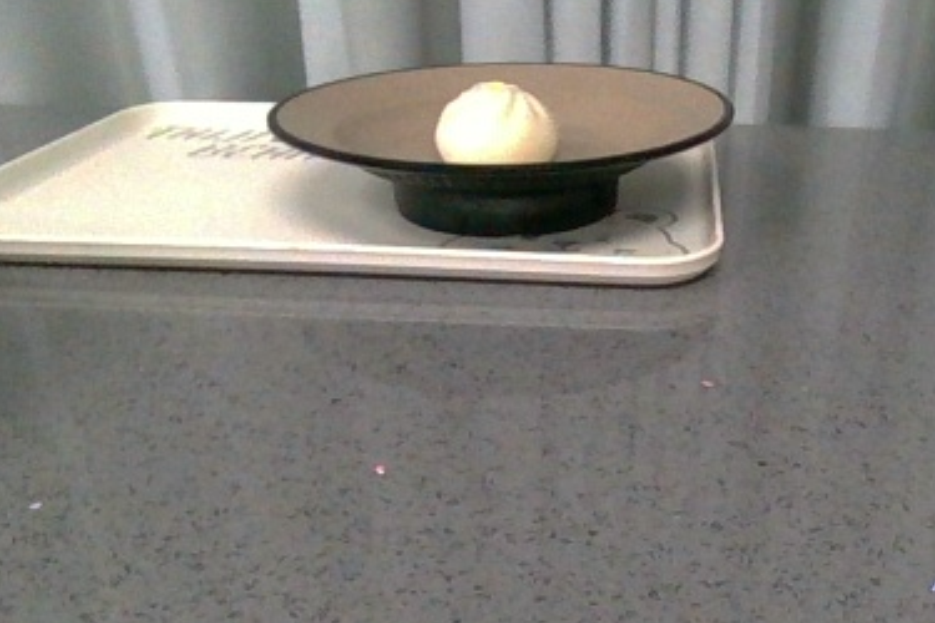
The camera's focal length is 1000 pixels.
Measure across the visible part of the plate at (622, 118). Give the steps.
Actual size: about 16.7 cm
Opposite edges: (300, 149), (689, 149)
Size in the image = 689 - 300 = 389 px
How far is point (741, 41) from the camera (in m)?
0.660
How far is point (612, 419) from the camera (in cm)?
32.5
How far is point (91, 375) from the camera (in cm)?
34.9
